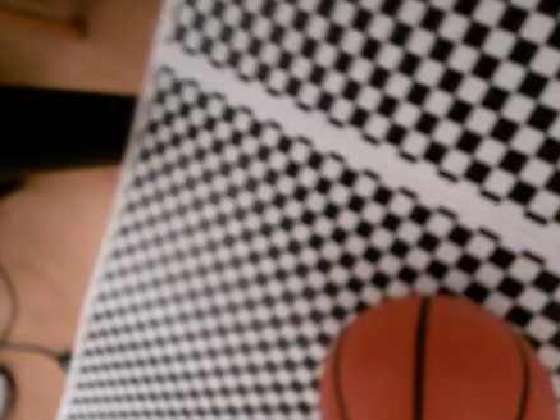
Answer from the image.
**Question:** The orange basketball at (438,409) and the spot at (263,301): which one is nearer to the camera?
**Answer:** The orange basketball at (438,409).

**Question:** Is the spot at (69,387) at a shallower depth than the spot at (536,322)? Write 1 for yes and 0 for no.
**Answer:** 0

**Question:** The orange basketball at (438,409) and the spot at (17,16): distance?
**Answer:** About 0.817 m.

**Question:** How far is the spot at (165,199) from where the picture was taken?
**Answer:** About 0.190 m.

**Question:** I need to know which is nearer the camera, the spot at (499,138) or the spot at (236,21).
**Answer:** The spot at (499,138).

**Question:** distance camera the spot at (17,16)
**Answer:** About 0.692 m.

